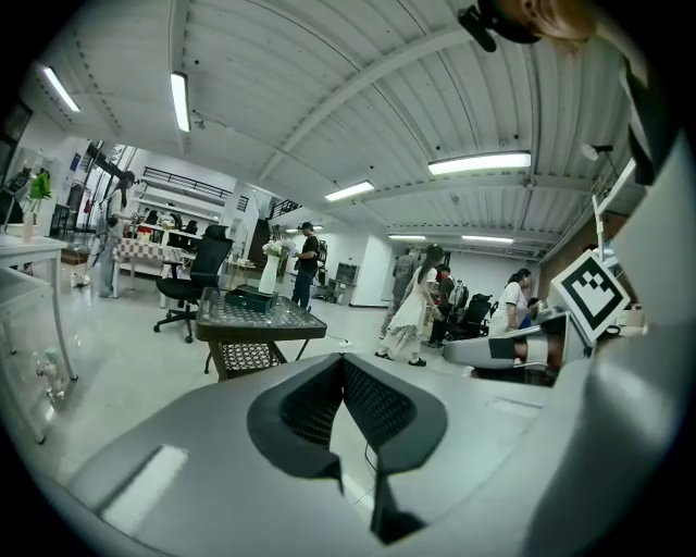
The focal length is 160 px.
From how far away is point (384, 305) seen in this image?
566.6cm

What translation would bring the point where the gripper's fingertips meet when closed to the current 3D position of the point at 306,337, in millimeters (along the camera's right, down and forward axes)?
(-196, 251, 662)

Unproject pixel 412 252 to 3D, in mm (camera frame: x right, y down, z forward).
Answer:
(1124, -385, 2565)

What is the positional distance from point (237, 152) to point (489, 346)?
13.875 feet

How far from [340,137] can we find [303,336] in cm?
261.7

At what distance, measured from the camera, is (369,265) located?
4989 millimetres

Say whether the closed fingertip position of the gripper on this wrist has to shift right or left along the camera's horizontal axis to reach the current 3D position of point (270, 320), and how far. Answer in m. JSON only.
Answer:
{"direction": "left", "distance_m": 0.370}

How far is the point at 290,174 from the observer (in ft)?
10.651

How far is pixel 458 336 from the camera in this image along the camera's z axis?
98.13 inches

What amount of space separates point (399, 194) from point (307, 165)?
6.144 feet

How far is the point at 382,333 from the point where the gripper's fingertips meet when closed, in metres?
2.861

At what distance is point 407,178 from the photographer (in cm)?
258.6

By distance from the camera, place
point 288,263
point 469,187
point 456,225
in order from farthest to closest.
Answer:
point 288,263, point 456,225, point 469,187

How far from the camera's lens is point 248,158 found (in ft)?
8.952

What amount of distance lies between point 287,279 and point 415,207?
178.95 inches

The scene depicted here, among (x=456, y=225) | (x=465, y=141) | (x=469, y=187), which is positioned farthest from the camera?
(x=456, y=225)

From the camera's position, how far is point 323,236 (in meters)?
6.109

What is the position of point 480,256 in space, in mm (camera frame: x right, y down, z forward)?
(4369, -648, 4385)

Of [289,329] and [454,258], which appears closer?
[289,329]

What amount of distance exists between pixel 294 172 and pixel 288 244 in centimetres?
310.3

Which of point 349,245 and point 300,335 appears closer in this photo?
point 300,335

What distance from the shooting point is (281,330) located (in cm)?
67.9

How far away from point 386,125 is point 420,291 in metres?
2.074

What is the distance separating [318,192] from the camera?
12.903 feet

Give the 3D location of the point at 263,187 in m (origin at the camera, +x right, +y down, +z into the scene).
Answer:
(-1.980, -2.189, 3.529)

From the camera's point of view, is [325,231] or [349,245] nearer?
[349,245]

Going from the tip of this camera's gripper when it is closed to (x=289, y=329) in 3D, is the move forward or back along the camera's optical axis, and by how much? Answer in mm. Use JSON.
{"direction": "forward", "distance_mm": 597}
